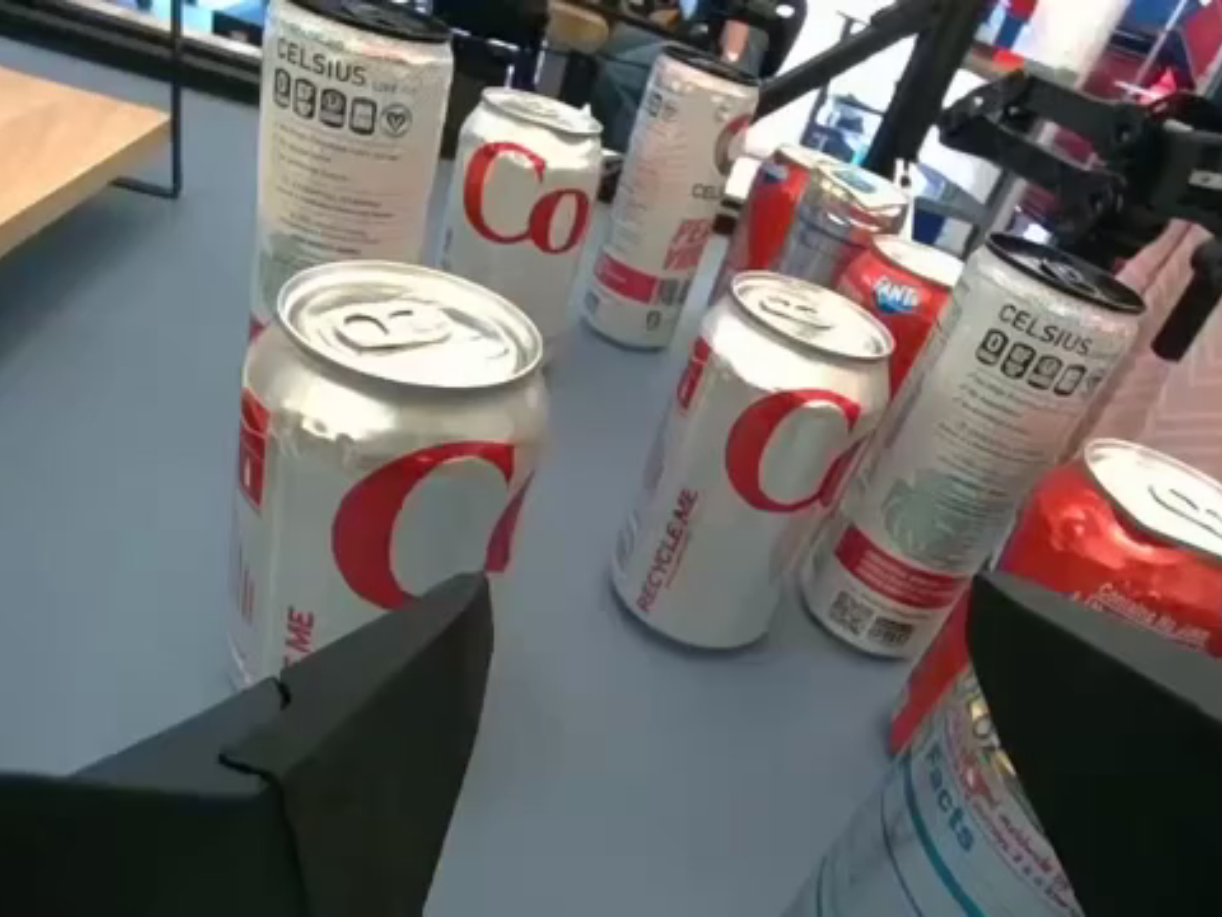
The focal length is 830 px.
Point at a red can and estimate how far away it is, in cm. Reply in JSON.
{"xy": [1141, 538], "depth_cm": 20.7}
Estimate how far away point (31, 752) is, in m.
0.186
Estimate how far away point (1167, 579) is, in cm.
20.4
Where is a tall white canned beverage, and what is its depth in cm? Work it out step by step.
Position in the image: (355, 52)
Opposite edges: (258, 164), (433, 172)
Apparent span = sqrt((433 - 258)^2 + (172 - 164)^2) = 175 px
True span ≈ 5.7 cm
Depth = focal length * true span / apparent span = 830 * 5.7 / 175 = 27.0 cm
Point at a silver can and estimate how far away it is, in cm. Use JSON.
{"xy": [1029, 345], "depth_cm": 25.2}
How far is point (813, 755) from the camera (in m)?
0.266
